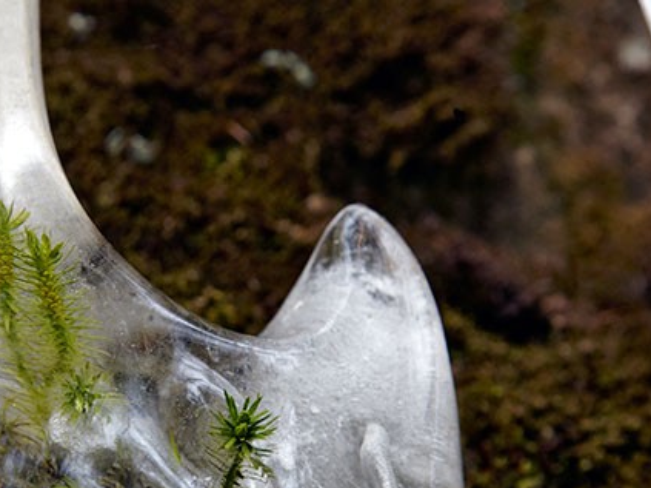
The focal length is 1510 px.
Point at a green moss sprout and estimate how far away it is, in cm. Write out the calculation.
Location: (39, 319)
Endpoints: (2, 202), (73, 417)
Apparent span = sqrt((73 - 2)^2 + (417 - 202)^2) = 226 px
Actual span ≈ 6.1 cm
Distance from the camera = focal length * actual span / apparent span = 1510 * 6.1 / 226 = 40.8 cm
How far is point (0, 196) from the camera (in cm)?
46.1
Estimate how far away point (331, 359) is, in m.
0.487
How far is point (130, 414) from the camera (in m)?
0.423
